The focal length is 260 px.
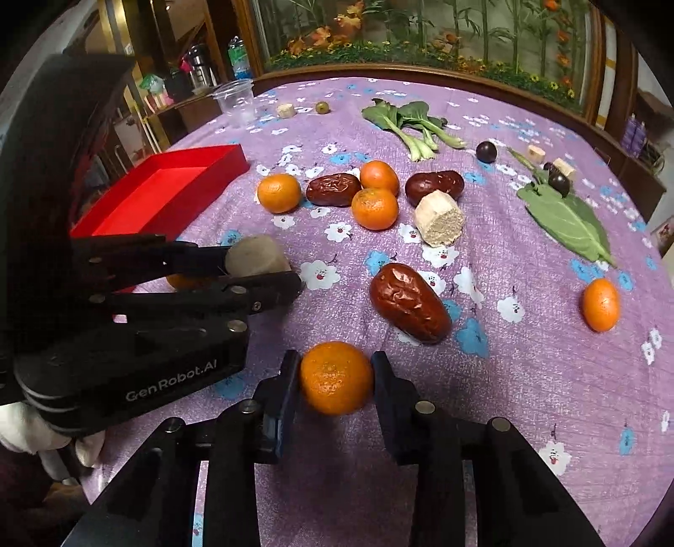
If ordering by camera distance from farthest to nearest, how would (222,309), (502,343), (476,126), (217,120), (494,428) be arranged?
1. (217,120)
2. (476,126)
3. (502,343)
4. (222,309)
5. (494,428)

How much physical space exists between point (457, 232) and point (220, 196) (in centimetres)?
22.4

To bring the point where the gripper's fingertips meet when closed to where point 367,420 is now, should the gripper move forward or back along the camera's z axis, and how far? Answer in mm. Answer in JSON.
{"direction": "back", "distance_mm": 18}

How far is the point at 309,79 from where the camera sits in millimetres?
1011

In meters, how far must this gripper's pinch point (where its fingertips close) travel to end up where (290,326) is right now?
0.034

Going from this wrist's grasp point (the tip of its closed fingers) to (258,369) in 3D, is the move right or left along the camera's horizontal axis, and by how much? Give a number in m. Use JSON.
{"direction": "left", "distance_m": 0.042}

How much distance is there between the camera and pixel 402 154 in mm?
241

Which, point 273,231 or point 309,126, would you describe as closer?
point 273,231

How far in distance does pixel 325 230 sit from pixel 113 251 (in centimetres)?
14.1

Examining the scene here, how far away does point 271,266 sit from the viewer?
5.37 inches

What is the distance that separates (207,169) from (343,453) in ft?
0.848

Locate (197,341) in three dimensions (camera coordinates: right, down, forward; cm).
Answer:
(-4.1, 1.6, 7.0)

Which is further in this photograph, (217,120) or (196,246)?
(217,120)

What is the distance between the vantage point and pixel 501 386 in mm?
109

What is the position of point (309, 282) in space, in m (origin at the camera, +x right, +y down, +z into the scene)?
(-0.015, -0.005, 0.160)

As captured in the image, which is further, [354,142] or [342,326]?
[354,142]

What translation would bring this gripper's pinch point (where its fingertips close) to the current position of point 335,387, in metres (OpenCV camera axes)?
(0.000, 0.003, -0.030)

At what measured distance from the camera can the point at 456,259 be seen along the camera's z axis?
0.154 m

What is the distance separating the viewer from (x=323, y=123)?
0.323m

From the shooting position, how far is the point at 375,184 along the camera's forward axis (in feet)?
0.598

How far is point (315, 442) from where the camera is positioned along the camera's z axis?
0.352ft

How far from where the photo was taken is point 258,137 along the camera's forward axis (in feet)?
1.062

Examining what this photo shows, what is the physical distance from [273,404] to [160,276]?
0.100 m

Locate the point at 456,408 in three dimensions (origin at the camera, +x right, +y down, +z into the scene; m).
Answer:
(0.061, 0.058, 0.108)

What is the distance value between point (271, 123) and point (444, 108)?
308 mm

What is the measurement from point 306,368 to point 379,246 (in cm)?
9.8

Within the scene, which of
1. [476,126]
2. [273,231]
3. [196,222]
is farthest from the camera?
[476,126]
